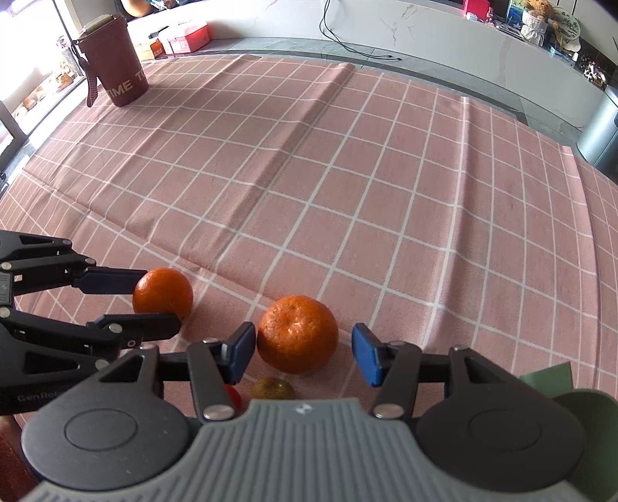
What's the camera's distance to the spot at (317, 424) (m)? 0.049 m.
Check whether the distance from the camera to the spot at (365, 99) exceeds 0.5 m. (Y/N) N.
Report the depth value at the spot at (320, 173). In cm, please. 24.2 cm.
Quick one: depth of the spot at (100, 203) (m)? 0.250 m.
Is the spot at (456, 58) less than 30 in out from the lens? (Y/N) N.
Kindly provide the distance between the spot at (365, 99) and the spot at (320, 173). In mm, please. 133 mm.
